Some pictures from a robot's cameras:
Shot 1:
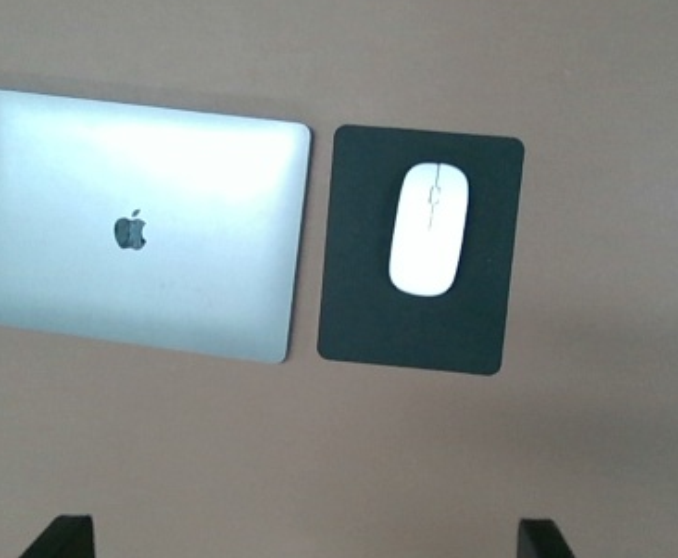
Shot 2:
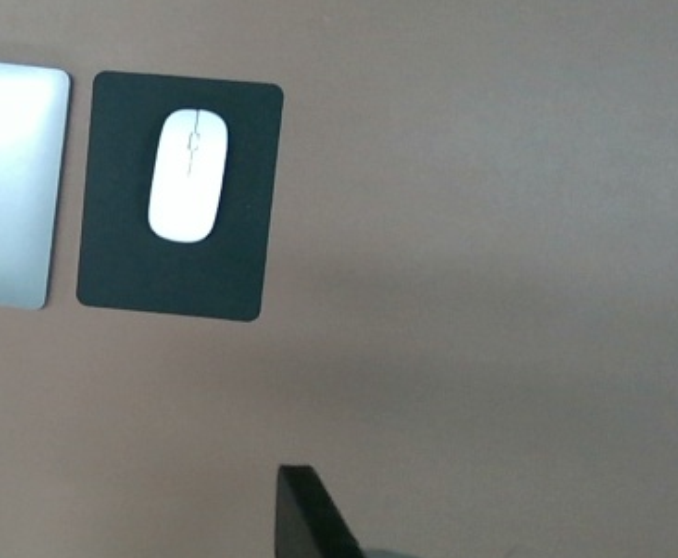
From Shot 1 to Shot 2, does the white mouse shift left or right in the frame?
Left

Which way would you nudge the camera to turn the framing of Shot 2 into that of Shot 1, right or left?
Left

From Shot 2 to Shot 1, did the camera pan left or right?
Left

